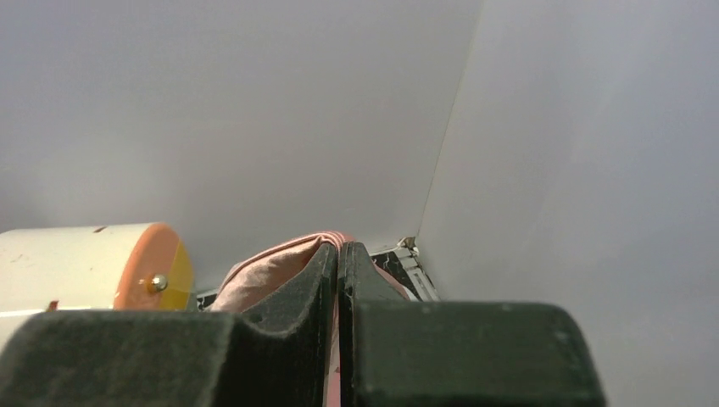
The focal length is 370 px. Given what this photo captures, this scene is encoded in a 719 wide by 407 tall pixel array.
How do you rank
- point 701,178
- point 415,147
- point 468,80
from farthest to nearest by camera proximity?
point 415,147
point 468,80
point 701,178

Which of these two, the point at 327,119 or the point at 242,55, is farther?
the point at 327,119

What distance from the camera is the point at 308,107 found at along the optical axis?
20.89 inches

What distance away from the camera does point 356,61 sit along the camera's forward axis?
1.676 ft

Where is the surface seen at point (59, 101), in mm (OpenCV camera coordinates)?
(-345, -122, 418)

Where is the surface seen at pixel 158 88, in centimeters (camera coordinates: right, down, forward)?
(-24.7, -14.5, 44.6)

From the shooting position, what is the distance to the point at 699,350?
321 millimetres

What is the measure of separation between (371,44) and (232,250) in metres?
0.414

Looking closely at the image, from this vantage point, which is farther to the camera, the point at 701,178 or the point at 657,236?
the point at 657,236

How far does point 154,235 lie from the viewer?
0.439m

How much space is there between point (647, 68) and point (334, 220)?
0.504m

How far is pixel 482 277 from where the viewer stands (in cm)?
60.0

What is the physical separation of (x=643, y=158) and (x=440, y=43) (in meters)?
0.310

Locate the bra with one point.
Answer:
[263, 275]

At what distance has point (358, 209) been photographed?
0.701 meters

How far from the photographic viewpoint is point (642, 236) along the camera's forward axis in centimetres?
35.1

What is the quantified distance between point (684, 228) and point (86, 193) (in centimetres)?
68.2

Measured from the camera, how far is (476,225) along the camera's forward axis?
0.597 m
